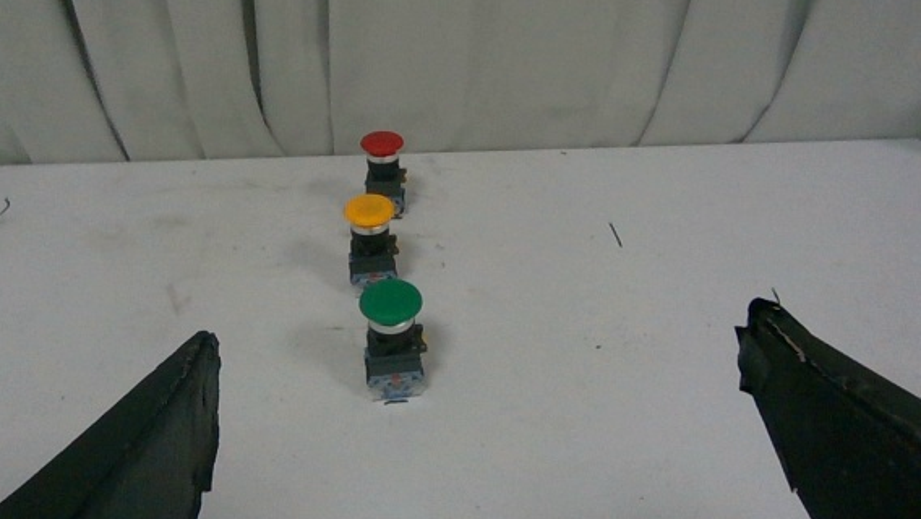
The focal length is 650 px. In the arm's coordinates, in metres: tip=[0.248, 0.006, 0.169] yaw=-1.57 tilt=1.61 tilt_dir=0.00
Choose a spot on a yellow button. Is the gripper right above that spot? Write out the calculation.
Yellow button: pixel (373, 235)
Where the gripper would land: below the picture
Error right in the picture ~ -0.035 m
Error up in the picture ~ 0.336 m
Picture right, in the arm's axes = (cos(yaw), sin(yaw)) = (cos(-1.57), sin(-1.57)) = (0.001, -1.000)
Picture up, in the arm's axes = (-sin(yaw), cos(yaw)) = (1.000, 0.001)
Move = error right * picture right + error up * picture up = -0.035 * (0.001, -1.000) + 0.336 * (1.000, 0.001) = (0.336, 0.035) m
Target = tip + move = (0.248, 0.006) + (0.336, 0.035) = (0.584, 0.041) m
Distance to move = sqrt(0.336**2 + 0.035**2) = 0.338 m
Lined up (within 0.02 m)? 0.338 >= 0.02, so no
